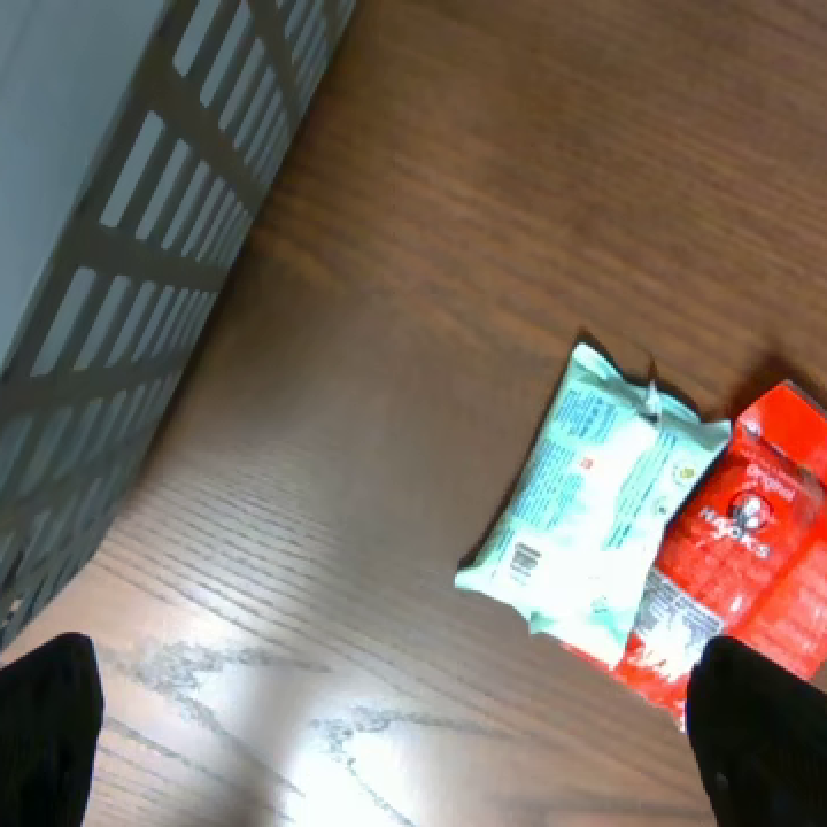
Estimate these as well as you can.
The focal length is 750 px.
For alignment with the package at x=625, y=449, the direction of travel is right.
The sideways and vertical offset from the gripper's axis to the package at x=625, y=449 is 109 millimeters to the right and 94 millimeters down.
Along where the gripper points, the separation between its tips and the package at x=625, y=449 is 232 millimeters.
